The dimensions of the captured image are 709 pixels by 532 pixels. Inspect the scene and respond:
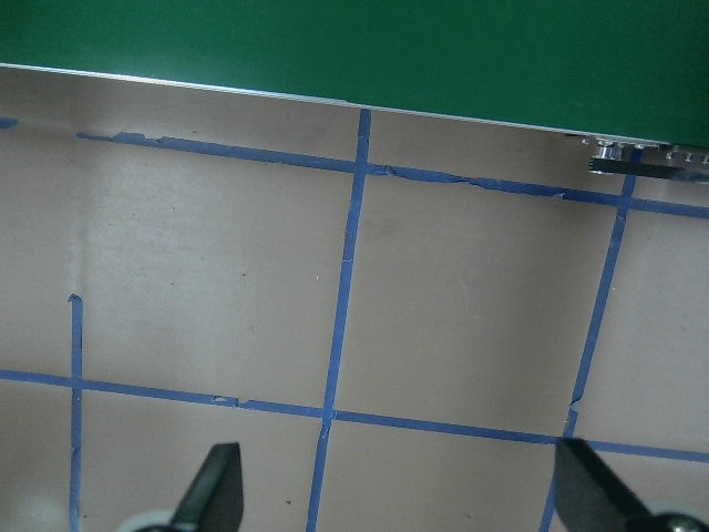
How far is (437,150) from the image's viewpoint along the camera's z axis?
44.3 cm

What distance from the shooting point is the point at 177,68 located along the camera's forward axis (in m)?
0.362

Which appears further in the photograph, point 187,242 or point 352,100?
point 187,242

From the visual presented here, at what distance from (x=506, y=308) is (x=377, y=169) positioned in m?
0.175

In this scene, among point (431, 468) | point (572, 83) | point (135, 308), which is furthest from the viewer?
point (431, 468)

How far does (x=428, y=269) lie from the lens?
46.6 centimetres

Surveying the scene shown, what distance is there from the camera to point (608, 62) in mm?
361

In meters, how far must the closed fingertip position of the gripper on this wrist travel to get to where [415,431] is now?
0.360

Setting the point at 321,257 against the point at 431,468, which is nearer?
the point at 321,257

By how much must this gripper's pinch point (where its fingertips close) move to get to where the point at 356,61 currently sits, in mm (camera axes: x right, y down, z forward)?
(-14, -202, 201)

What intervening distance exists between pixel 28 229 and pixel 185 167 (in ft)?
0.517

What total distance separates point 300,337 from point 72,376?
8.85 inches

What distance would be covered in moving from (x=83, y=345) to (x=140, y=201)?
0.152 metres

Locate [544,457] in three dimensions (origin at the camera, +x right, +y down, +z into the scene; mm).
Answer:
(182, 192, 505)

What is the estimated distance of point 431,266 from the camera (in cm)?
46.6

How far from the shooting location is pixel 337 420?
499 millimetres

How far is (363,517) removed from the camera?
52.2 cm

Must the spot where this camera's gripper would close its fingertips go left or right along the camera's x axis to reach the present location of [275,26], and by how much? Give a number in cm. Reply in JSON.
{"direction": "left", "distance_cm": 7.1}

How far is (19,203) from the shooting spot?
45.6 cm

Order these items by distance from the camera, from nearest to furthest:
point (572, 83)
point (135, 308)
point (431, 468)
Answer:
point (572, 83), point (135, 308), point (431, 468)

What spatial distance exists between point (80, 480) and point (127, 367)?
13.8cm

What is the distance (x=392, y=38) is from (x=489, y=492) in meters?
0.432

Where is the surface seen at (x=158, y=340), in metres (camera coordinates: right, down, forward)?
(-0.191, 0.073, 0.483)

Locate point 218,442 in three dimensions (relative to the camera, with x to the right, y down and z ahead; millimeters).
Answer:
(-140, 178, 505)

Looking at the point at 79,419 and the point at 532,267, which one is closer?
the point at 532,267

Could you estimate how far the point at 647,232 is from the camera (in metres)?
0.457

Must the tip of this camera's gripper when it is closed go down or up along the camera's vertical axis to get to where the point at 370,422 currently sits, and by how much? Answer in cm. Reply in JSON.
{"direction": "down", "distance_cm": 9.6}
